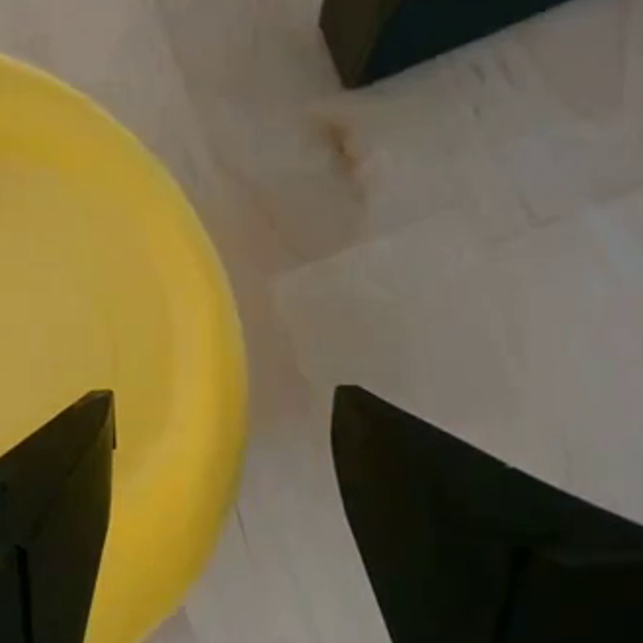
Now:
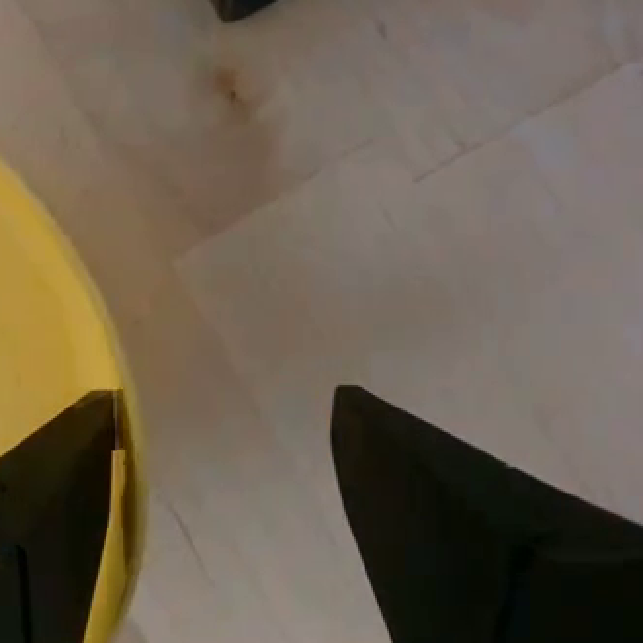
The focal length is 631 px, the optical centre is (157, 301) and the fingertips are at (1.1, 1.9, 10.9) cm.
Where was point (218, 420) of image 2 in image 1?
[287, 425]
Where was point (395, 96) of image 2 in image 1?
[479, 171]
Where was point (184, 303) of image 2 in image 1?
[273, 320]
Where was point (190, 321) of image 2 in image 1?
[276, 336]
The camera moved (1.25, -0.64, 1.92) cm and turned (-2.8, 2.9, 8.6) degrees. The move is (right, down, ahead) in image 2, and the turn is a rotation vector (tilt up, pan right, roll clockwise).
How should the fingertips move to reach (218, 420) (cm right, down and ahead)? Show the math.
Match in image 1: (287, 425)
Lens distortion: small
Corrected for the turn = (287, 425) rotated by (2.8, -2.9, -8.6) degrees = (268, 374)
Disparity in x = 268 − 218 = 50 px
Pixels from centre = 268 − 157 = 111 px
Depth = (focal length × move right − pixels from centre × move ahead) ÷ disparity = (631 × 1.25 − 111 × 1.92) ÷ 50 = (788.75 − 213.12) ÷ 50 = 575.63 ÷ 50 = 11.5 cm
Right of the camera = (x − centre x) × depth ÷ focal length = (218 − 157) × 11.5 ÷ 631 = 1.1 cm
Down from the camera = (y − centre y) × depth ÷ focal length = (420 − 301) × 11.5 ÷ 631 = 2.2 cm
Offset = (right, down, depth) − fingertips = (1.1, 2.2, 11.5) − (1.1, 1.9, 10.9) = (0.0, 0.3, 0.6) cm
Would closing now pinch that exact spot? yes
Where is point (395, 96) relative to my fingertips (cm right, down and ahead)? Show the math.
Match in image 1: (479, 171)
Lens distortion: small
Corrected for the turn = (479, 171) rotated by (2.8, -2.9, -8.6) degrees = (419, 98)
Disparity in x = 419 − 395 = 24 px
Pixels from centre = 419 − 157 = 262 px
Depth = (focal length × move right − pixels from centre × move ahead) ÷ disparity = (631 × 1.25 − 262 × 1.92) ÷ 24 = (788.75 − 503.04) ÷ 24 = 285.71 ÷ 24 = 11.9 cm
Right of the camera = (x − centre x) × depth ÷ focal length = (395 − 157) × 11.9 ÷ 631 = 4.5 cm
Down from the camera = (y − centre y) × depth ÷ focal length = (96 − 301) × 11.9 ÷ 631 = -3.9 cm
Offset = (right, down, depth) − fingertips = (4.5, -3.9, 11.9) − (1.1, 1.9, 10.9) = (3.4, -5.8, 1.0) cm
Would closing now pinch that exact spot? no
